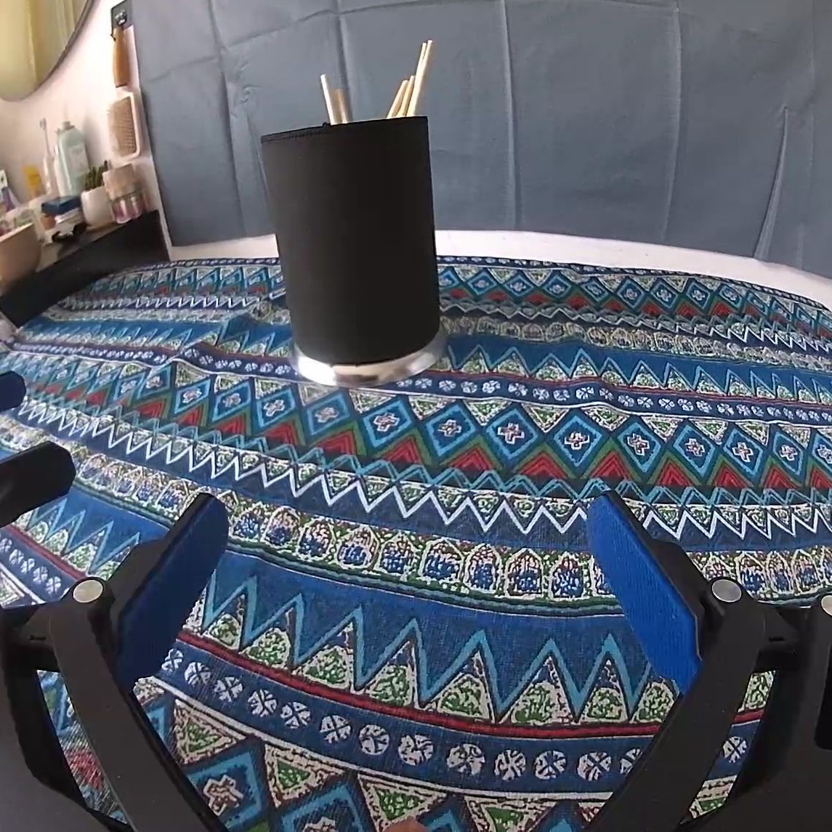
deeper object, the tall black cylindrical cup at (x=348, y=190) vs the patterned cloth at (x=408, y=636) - The tall black cylindrical cup
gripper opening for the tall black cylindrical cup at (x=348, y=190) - 10 cm
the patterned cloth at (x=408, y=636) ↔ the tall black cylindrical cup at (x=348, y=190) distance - 22 cm
